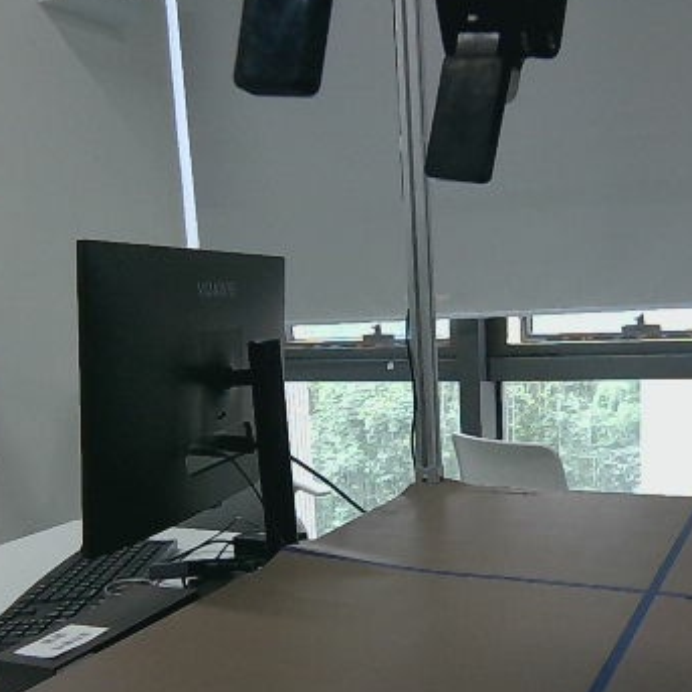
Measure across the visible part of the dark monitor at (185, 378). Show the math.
True size ≈ 31.1 cm
Opposite edges: (184, 249), (188, 517)
Apparent size = √((188 − 184)² + (517 − 249)²) = 268 px
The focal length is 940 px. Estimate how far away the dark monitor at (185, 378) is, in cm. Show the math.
Distance = focal length × true size ÷ apparent size = 940 × 31.1 ÷ 268 = 109.1 cm
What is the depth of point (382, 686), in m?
0.681
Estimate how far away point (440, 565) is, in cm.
96.7
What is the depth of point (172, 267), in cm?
104.5
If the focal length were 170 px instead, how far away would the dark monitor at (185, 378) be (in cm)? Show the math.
Distance = focal length × true size ÷ apparent size = 170 × 31.1 ÷ 268 = 19.7 cm
